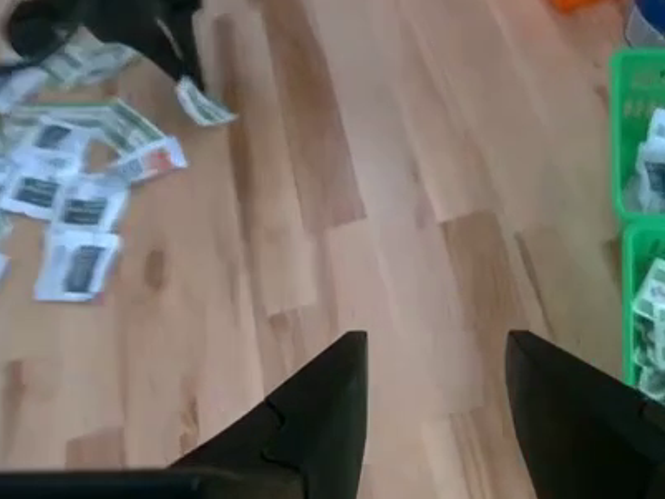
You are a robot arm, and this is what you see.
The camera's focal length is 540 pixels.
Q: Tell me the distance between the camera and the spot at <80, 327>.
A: 38.6 centimeters or so.
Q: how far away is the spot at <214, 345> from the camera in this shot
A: Estimated at 35.5 centimeters.
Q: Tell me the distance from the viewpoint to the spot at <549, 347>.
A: The spot at <549, 347> sits about 9.2 centimeters away.
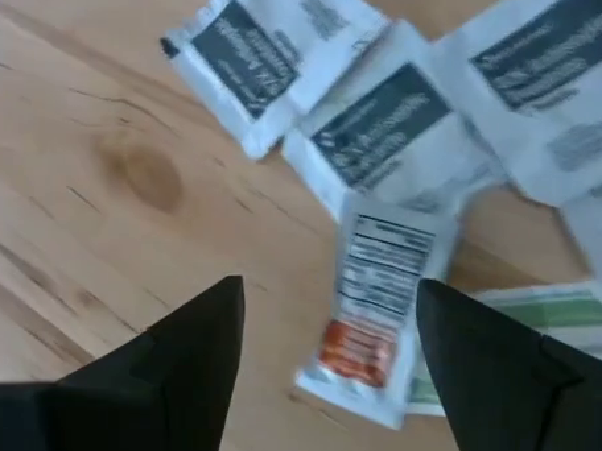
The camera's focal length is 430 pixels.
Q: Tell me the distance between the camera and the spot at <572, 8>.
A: 11.1 centimeters or so.
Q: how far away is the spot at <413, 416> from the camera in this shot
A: Estimated at 12.1 centimeters.
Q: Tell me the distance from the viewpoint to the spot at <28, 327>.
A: The spot at <28, 327> sits about 15.6 centimeters away.
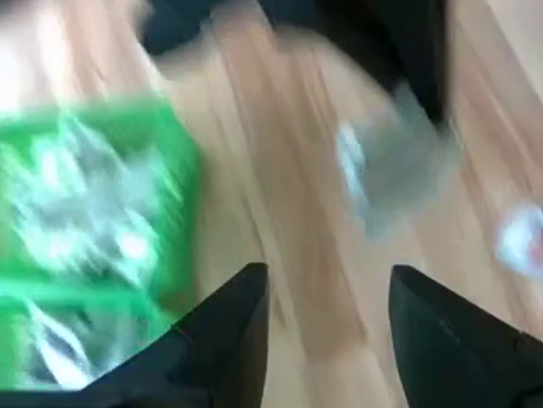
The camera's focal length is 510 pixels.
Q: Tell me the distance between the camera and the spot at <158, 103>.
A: 29.3 centimeters or so.
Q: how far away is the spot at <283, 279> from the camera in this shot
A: Estimated at 30.4 centimeters.
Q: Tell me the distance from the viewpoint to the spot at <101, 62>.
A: The spot at <101, 62> sits about 40.1 centimeters away.
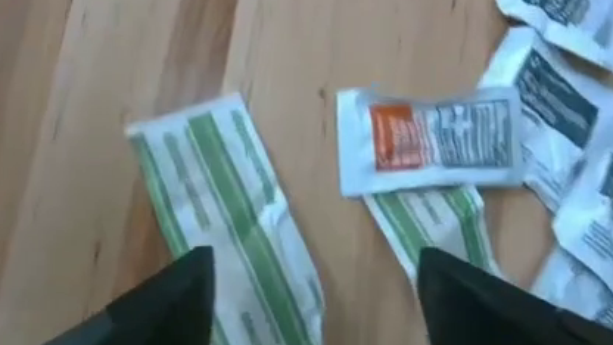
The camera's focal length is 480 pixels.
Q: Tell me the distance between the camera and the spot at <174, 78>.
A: 13.0 centimeters or so.
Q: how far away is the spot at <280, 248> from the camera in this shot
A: Estimated at 13.2 centimeters.
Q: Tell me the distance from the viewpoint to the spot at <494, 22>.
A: The spot at <494, 22> sits about 17.1 centimeters away.
